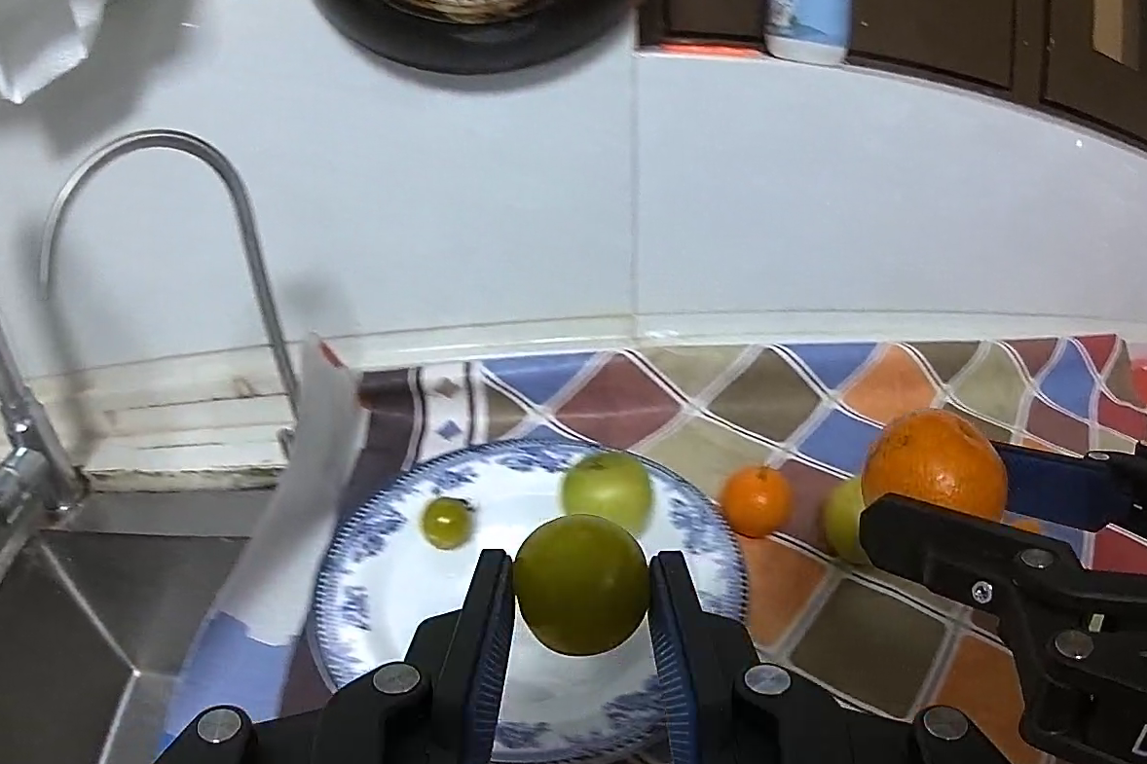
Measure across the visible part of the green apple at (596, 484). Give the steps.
True size ≈ 4.9 cm
Opposite edges: (564, 475), (654, 501)
Apparent size = √((654 − 564)² + (501 − 475)²) = 94 px
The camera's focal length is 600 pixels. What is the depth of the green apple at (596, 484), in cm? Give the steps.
Depth = focal length × true size ÷ apparent size = 600 × 4.9 ÷ 94 = 31.3 cm
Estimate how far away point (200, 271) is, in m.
0.38
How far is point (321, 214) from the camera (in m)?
0.37
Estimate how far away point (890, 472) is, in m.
0.14
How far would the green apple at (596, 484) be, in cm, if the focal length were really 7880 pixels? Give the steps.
Depth = focal length × true size ÷ apparent size = 7880 × 4.9 ÷ 94 = 410.8 cm
